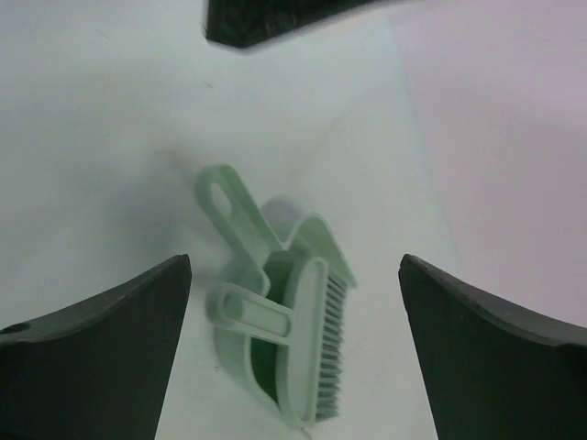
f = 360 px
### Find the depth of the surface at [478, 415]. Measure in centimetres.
8.5 cm.

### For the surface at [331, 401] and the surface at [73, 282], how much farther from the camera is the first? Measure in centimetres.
14.1 cm.

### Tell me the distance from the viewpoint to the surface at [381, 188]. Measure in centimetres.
44.8 cm.

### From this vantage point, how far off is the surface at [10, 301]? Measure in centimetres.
15.0 cm.

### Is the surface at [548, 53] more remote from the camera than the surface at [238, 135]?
Yes.

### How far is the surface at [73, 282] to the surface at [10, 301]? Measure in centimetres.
2.5 cm.

